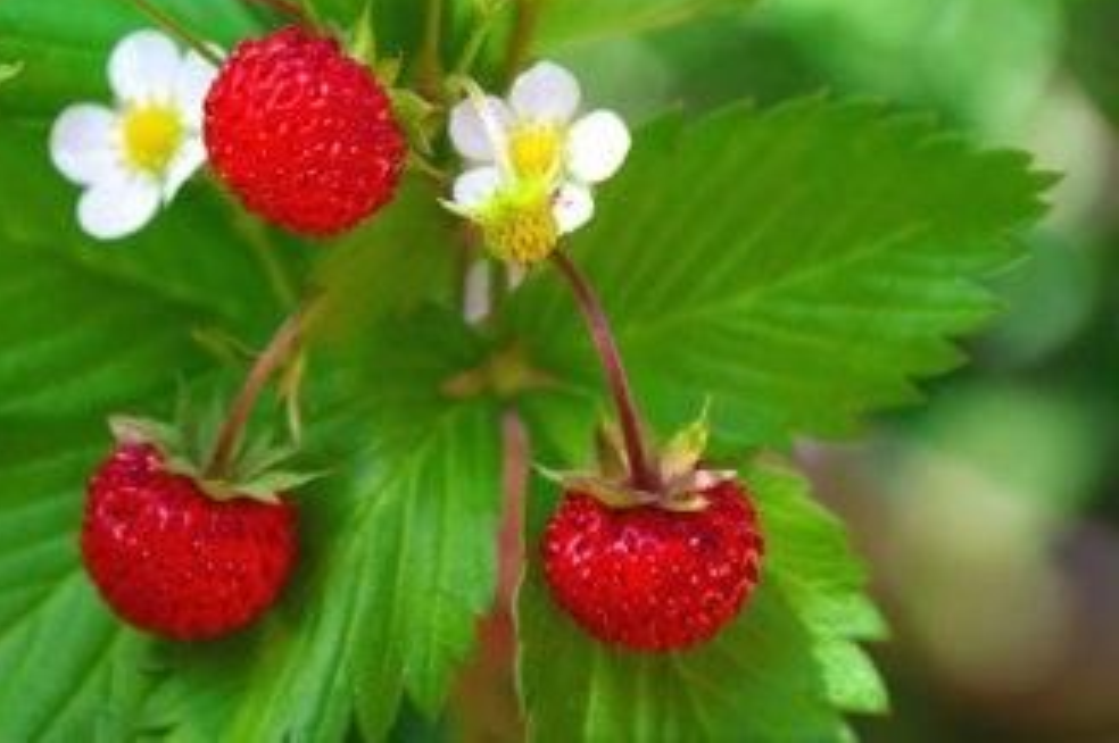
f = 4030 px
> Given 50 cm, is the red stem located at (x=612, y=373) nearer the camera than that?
Yes.
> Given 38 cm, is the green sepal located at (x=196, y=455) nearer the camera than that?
Yes.
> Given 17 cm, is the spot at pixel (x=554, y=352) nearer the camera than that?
No.
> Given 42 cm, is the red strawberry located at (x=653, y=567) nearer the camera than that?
Yes.
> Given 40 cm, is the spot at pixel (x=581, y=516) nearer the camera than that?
Yes.
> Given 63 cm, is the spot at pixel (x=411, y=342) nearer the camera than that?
Yes.
